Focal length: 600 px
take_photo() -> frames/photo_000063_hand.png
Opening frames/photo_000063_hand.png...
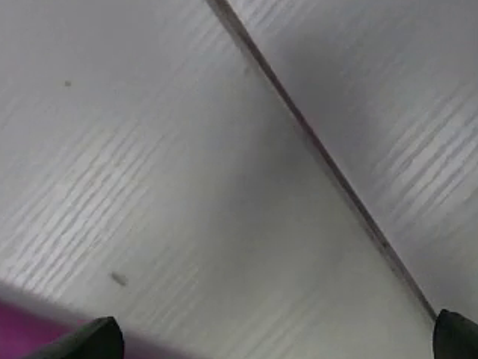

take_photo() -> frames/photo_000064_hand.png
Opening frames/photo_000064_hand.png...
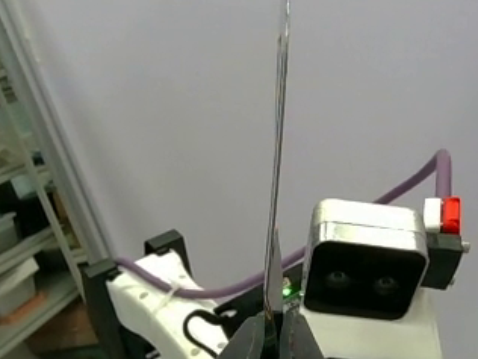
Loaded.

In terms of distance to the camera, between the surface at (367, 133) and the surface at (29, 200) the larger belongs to the surface at (29, 200).
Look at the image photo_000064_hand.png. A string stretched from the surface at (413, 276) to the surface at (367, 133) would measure 49.3 cm.
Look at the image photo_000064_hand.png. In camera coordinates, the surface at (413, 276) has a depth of 21.1 cm.
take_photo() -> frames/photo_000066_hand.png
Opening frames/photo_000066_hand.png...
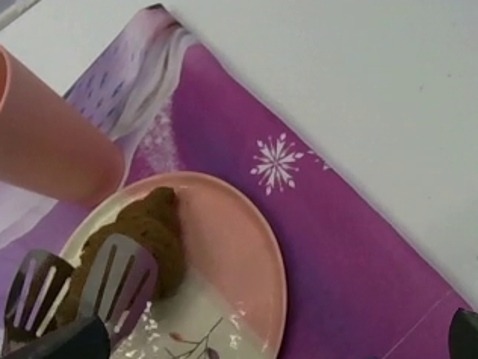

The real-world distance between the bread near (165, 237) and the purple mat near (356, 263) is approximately 12.7 cm.
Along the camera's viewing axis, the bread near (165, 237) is 40.0 cm out.
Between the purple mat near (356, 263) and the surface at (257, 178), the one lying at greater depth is the surface at (257, 178).
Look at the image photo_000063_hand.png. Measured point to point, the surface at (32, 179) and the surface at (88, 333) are 9.5 cm apart.
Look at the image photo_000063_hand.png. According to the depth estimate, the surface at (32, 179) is 21.0 cm from the camera.
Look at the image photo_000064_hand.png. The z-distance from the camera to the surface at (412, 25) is 63.4 cm.
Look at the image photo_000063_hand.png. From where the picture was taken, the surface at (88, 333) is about 12.9 cm away.
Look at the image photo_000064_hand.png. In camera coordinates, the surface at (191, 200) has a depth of 80.8 cm.
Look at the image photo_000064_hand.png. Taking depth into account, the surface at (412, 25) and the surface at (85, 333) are 237.8 cm apart.
